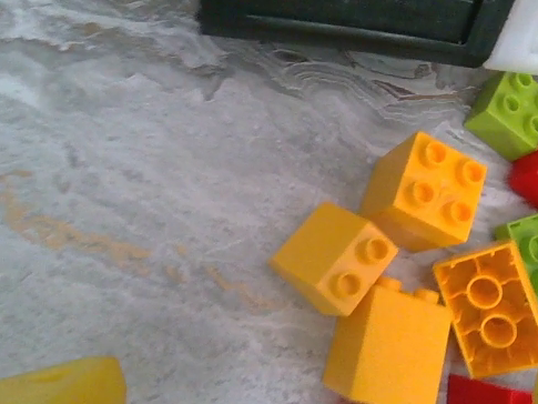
The left/right displacement of the green brick at pixel 513,111 relative to the tool tip is 3.3 in to the right.
From the wrist cam's viewpoint, getting the tool on the green brick at pixel 513,111 means going up.
Measured along the approach axis, the fingertips are short of the green brick at pixel 513,111 by 5.0 in.
